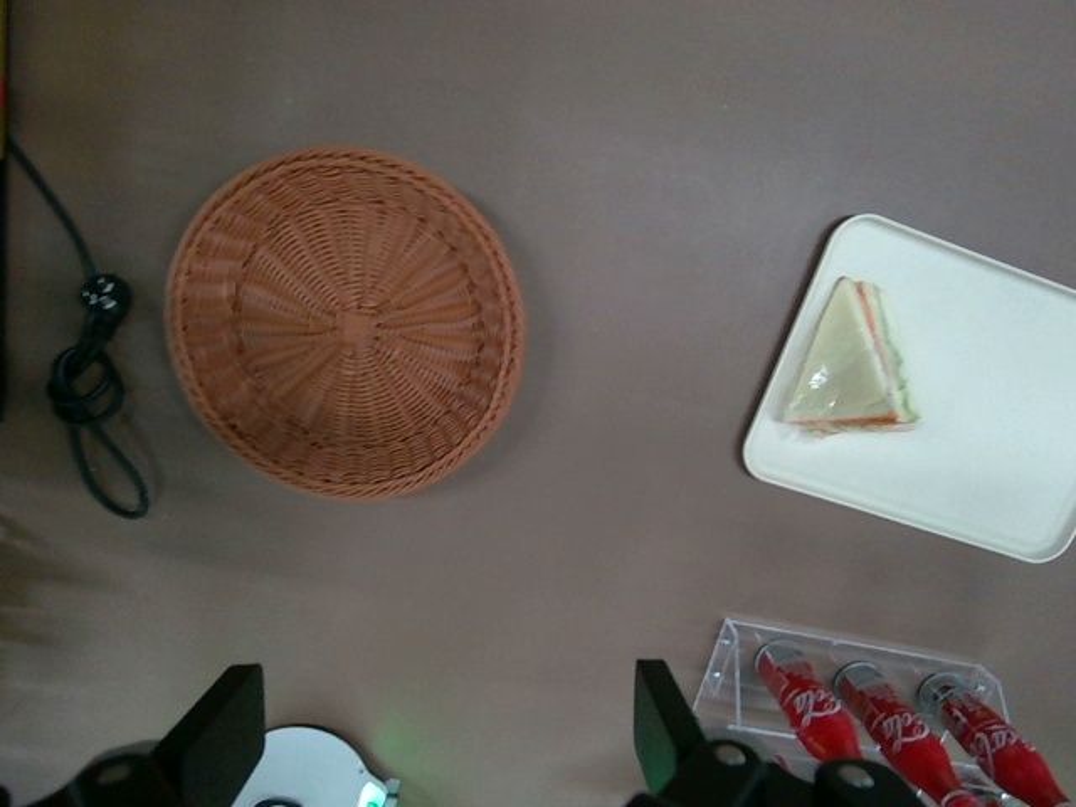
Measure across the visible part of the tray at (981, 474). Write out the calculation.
Physical size ≈ 27.0 cm
Edges: (899, 522), (981, 255)
Size in pixels = √((981 - 899)² + (522 - 255)²) = 279 px
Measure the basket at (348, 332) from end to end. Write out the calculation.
Physical size ≈ 28.9 cm
Edges: (168, 323), (523, 323)
Size in pixels = 523 - 168 = 355 px
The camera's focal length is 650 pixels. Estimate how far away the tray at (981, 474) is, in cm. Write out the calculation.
Depth = focal length × physical size / size in pixels = 650 × 27.0 / 279 = 62.9 cm
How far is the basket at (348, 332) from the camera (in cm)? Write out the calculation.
Depth = focal length × physical size / size in pixels = 650 × 28.9 / 355 = 52.9 cm
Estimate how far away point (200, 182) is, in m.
0.56
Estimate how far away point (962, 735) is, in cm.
65.0
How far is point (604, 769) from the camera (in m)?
0.73
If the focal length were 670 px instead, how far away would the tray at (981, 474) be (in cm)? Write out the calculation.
Depth = focal length × physical size / size in pixels = 670 × 27.0 / 279 = 64.8 cm
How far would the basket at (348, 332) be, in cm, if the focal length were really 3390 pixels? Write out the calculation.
Depth = focal length × physical size / size in pixels = 3390 × 28.9 / 355 = 276.0 cm
